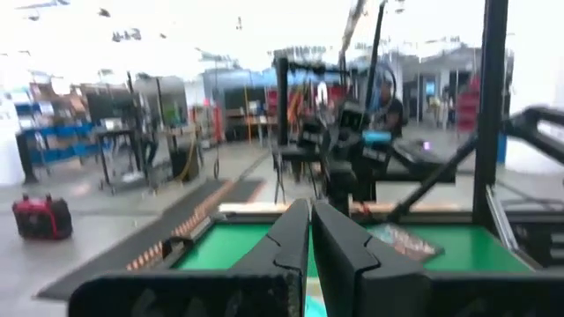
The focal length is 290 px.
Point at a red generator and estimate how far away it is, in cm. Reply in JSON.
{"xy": [41, 215], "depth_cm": 275.8}
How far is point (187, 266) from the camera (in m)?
0.606
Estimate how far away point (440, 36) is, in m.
4.060
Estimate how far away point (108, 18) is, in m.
4.115
